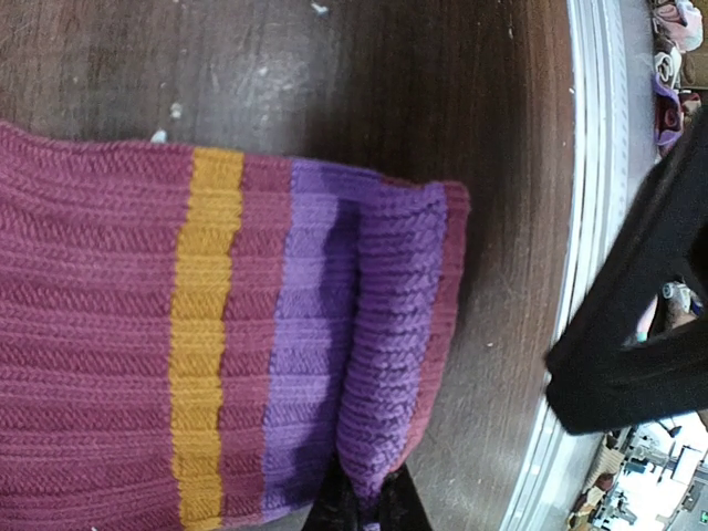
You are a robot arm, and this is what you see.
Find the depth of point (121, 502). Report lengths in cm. 5 centimetres.
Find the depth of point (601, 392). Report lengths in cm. 7 centimetres.
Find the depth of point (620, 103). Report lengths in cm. 21 centimetres.
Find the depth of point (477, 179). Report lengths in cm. 11 centimetres.
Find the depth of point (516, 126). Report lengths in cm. 12 centimetres.
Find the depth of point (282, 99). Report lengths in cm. 7 centimetres.
